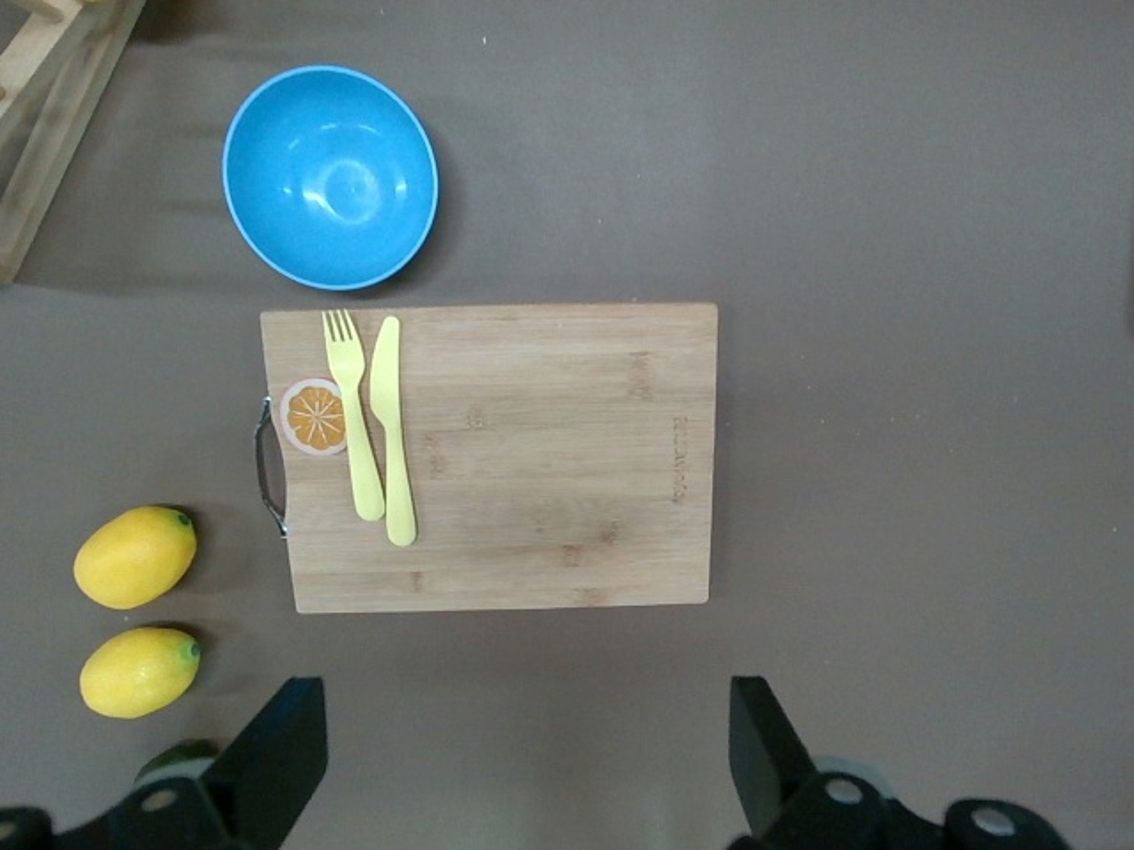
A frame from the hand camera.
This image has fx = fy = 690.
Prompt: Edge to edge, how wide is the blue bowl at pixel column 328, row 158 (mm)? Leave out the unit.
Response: 132

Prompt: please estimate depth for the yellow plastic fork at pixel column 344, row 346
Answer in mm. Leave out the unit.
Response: 487

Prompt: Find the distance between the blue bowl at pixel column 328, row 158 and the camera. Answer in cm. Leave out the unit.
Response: 46.0

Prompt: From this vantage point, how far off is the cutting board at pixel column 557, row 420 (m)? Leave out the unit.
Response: 0.510

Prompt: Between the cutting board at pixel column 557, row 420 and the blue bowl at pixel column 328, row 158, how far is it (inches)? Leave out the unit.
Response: 9.4

